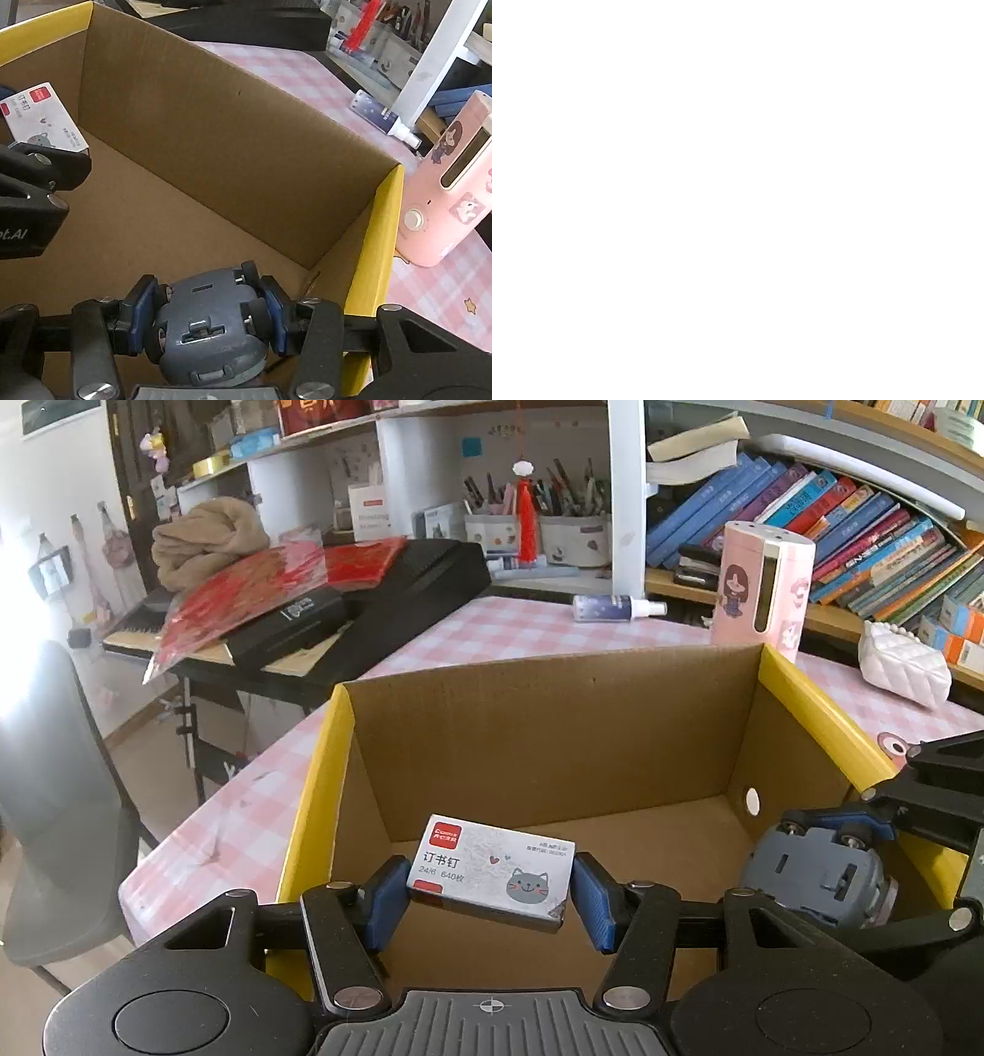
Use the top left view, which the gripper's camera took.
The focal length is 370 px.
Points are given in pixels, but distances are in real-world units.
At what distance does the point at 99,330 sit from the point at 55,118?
11.9cm

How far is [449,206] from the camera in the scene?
0.285m

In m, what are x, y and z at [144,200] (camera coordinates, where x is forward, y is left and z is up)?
(0.269, 0.076, 0.000)

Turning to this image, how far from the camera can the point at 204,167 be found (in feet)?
0.855

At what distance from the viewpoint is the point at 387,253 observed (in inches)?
5.90

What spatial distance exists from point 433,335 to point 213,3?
58.1 cm

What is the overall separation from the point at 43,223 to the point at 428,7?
2.553ft

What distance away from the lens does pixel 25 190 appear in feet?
0.283

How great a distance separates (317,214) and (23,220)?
0.190 m

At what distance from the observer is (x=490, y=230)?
0.432m

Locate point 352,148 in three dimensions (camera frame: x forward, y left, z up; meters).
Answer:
(0.206, -0.062, 0.029)

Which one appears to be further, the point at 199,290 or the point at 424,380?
the point at 199,290

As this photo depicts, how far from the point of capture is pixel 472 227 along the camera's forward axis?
0.968 feet

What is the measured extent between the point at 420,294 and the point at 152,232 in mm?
244

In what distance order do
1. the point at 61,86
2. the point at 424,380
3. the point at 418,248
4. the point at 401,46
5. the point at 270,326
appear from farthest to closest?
the point at 401,46
the point at 418,248
the point at 61,86
the point at 270,326
the point at 424,380

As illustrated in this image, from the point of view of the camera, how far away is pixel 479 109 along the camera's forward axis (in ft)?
0.825

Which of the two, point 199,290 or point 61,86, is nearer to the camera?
point 199,290

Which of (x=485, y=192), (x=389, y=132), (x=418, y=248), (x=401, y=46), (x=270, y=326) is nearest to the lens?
(x=270, y=326)

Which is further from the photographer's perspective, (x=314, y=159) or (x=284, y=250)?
(x=284, y=250)

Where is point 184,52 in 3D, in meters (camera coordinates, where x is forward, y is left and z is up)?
(0.216, 0.037, 0.092)

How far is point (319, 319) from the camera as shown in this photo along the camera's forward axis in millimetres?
87

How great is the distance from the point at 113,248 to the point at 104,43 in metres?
0.144

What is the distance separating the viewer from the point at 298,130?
21.5 centimetres
